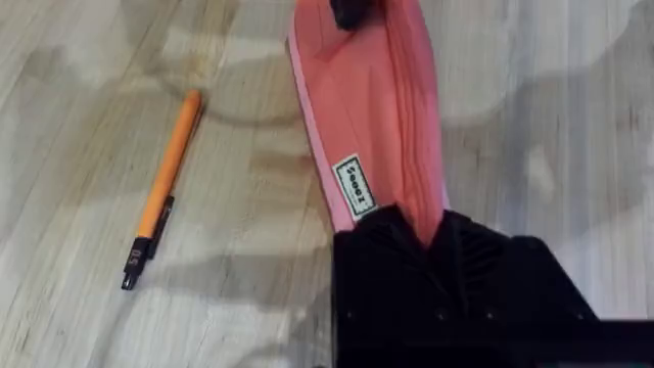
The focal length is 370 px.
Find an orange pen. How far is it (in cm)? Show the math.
Pixel: (157, 210)
Opposite edges: (130, 289), (197, 90)
Size in pixels = √((197 − 130)² + (289 − 90)²) = 210 px
Real size ≈ 14.3 cm
Distance from the camera = focal length × real size ÷ size in pixels = 370 × 14.3 ÷ 210 = 25.2 cm
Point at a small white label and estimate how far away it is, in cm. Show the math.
Pixel: (348, 170)
Opposite edges: (342, 192), (366, 183)
Size in pixels = √((366 − 342)² + (192 − 183)²) = 26 px
Real size ≈ 1.6 cm
Distance from the camera = focal length × real size ÷ size in pixels = 370 × 1.6 ÷ 26 = 22.8 cm
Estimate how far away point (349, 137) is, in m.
0.23
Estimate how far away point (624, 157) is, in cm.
29.4
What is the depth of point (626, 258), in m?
0.27
